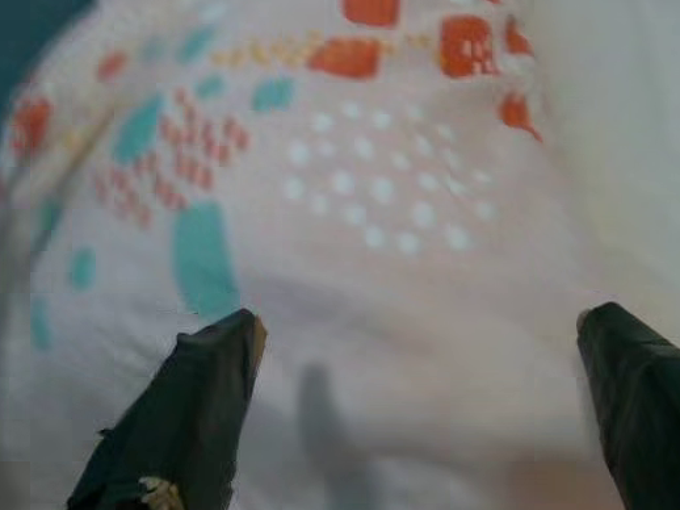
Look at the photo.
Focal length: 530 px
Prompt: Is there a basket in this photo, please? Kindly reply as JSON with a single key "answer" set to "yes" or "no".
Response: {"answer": "no"}

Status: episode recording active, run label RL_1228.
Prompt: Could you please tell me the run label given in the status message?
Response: RL_1228

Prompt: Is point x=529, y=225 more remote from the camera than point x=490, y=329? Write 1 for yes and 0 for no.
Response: 1

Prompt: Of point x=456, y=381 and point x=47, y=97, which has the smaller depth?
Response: point x=456, y=381

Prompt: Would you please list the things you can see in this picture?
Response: I can see a pale patterned fabric item, a plain off-white surface beside it, and two dark gripper fingers.

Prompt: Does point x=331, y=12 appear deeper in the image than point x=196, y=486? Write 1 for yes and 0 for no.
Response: 1

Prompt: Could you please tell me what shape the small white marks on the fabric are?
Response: The small white marks are roughly round dots.

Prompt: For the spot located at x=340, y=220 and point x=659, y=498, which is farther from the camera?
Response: spot located at x=340, y=220

